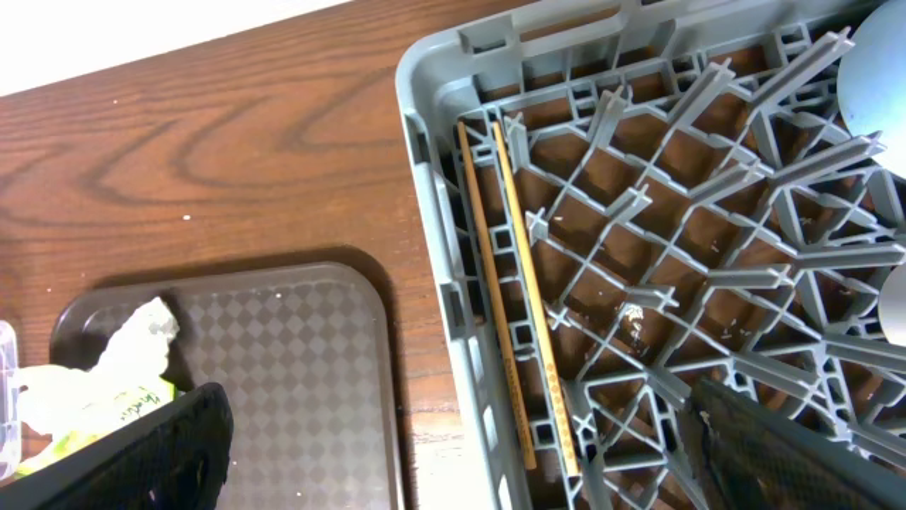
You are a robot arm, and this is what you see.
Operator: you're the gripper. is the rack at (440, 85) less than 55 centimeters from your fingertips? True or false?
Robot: true
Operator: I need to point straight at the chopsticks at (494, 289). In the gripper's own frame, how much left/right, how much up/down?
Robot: 3.0 centimeters to the right; 8.1 centimeters down
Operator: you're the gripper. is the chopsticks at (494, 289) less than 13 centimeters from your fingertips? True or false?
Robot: false
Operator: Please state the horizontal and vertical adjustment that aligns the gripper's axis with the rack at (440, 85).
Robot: 0.6 centimeters to the left; 4.7 centimeters up
